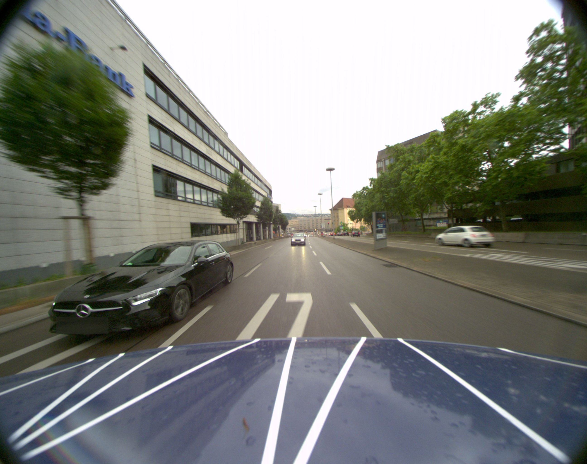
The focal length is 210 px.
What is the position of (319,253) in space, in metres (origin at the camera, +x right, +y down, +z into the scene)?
(1.82, 1.43, 15.06)

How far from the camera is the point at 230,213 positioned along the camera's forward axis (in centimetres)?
2079

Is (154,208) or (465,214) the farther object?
(465,214)

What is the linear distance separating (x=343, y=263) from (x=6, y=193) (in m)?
14.0

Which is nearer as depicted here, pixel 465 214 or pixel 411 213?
pixel 465 214

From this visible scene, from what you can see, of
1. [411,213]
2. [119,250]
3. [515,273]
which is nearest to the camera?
[515,273]

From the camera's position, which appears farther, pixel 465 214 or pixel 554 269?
pixel 465 214

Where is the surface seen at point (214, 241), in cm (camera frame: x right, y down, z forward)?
(-962, 90, 2486)

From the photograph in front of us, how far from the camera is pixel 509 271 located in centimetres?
630

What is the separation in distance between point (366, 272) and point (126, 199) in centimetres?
1479

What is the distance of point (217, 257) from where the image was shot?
6.24 metres

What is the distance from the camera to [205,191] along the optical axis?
24.5 meters

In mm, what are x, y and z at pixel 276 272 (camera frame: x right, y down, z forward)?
(-775, 1615, 8767)

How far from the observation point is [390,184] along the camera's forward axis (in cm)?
3734

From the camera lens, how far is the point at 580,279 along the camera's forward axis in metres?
5.08

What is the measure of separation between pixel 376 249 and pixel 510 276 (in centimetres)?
803

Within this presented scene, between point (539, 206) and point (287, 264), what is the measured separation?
3214 cm

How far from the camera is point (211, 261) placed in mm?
5470

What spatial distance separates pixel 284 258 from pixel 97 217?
1049cm

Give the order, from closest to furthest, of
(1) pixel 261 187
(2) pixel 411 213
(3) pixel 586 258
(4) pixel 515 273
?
(4) pixel 515 273 < (3) pixel 586 258 < (2) pixel 411 213 < (1) pixel 261 187

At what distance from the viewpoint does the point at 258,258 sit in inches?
531

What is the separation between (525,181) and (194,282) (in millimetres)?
33073

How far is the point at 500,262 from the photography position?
27.8 ft
